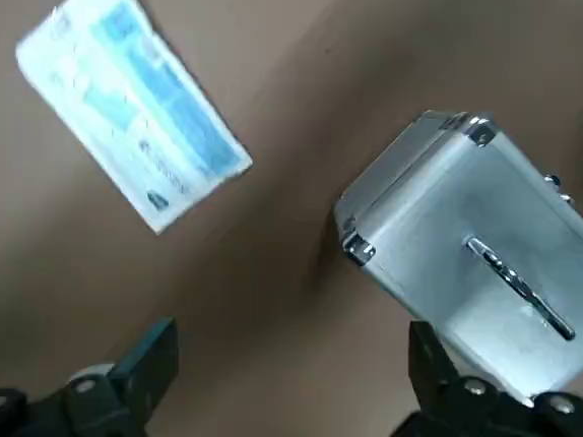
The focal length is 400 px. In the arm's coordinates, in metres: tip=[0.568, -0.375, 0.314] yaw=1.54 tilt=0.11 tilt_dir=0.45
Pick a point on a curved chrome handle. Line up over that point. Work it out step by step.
Curved chrome handle: at (478, 248)
Where the gripper would land: (300, 181)
Gap right in the image ≈ 0.146 m
Gap up in the image ≈ -0.027 m
Image right, in the arm's axes = (cos(yaw), sin(yaw)) = (cos(1.54), sin(1.54)) = (0.031, 1.000)
Image up, in the arm's axes = (-sin(yaw), cos(yaw)) = (-1.000, 0.031)
Move = gap right · image right + gap up · image up = 0.146 · (0.031, 1.000) + (-0.027) · (-1.000, 0.031) = (0.032, 0.145) m
Goal = tip + move = (0.568, -0.375) + (0.032, 0.145) = (0.600, -0.230) m
Distance to move = √(0.032² + 0.145²) = 0.148 m
Lined up before the move (within 0.02 m)? 0.148 ≥ 0.02, so no
